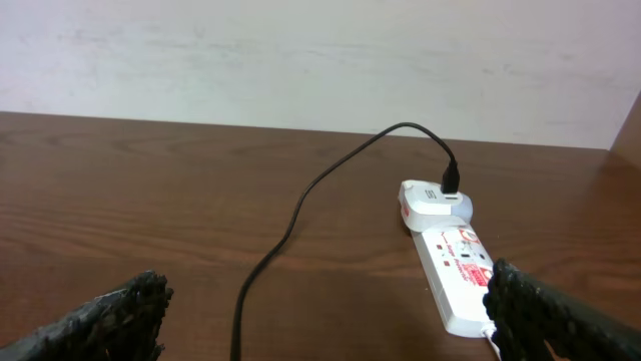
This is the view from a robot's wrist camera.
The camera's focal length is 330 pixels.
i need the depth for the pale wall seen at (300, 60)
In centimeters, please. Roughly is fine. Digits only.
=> 56
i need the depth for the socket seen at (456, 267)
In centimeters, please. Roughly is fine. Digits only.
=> 29
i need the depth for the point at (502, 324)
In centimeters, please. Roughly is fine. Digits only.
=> 8
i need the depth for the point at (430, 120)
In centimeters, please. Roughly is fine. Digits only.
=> 61
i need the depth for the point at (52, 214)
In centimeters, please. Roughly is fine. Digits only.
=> 37
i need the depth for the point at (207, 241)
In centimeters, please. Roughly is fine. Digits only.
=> 35
